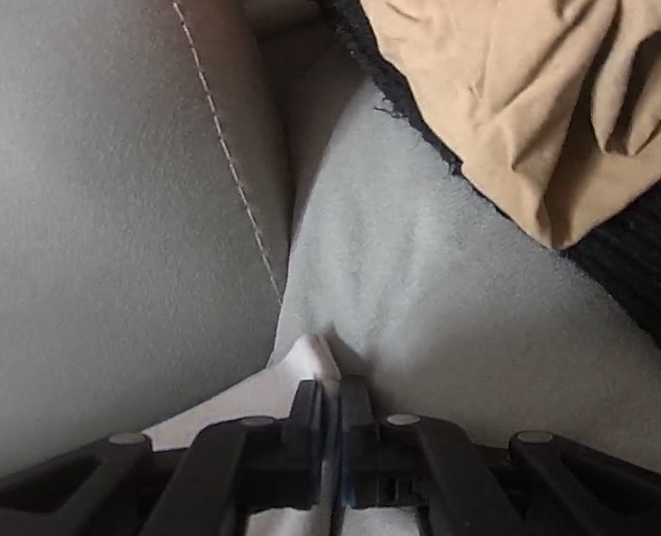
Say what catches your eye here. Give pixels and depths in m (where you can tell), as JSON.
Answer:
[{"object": "cushion", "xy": [451, 299]}, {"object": "white garment", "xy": [311, 358], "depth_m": 0.134}]

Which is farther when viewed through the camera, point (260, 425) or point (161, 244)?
point (161, 244)

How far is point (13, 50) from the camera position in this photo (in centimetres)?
12.0

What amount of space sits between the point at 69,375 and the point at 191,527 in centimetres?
9.9

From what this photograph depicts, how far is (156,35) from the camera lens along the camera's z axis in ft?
0.413

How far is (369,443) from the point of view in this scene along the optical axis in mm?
98

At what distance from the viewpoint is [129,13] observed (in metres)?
0.122

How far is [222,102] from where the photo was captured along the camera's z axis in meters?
0.137

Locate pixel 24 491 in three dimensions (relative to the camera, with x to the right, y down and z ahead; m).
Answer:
(-0.042, 0.031, 0.072)

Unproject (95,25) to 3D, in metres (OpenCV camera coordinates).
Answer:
(-0.053, -0.054, 0.122)

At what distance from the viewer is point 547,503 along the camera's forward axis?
0.244ft

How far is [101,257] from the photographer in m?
0.139

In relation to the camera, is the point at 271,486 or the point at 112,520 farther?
the point at 271,486

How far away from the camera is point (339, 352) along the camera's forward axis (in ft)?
0.443

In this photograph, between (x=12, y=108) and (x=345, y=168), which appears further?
(x=345, y=168)

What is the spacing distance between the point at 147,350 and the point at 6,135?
0.064m
